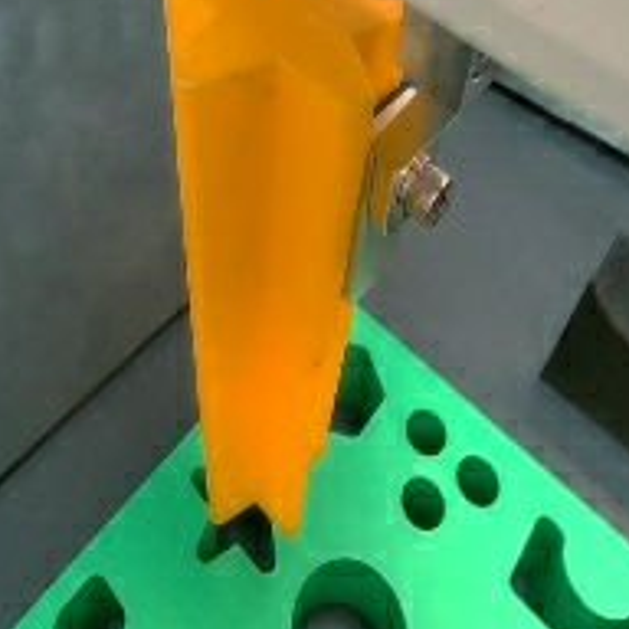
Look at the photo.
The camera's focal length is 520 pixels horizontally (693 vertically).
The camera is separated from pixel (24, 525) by 29.1 cm.
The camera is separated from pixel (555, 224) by 45.3 cm.
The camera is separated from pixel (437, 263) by 42.0 cm.
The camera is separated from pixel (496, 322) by 39.3 cm.
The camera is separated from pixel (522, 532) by 26.0 cm.
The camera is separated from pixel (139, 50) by 35.3 cm.
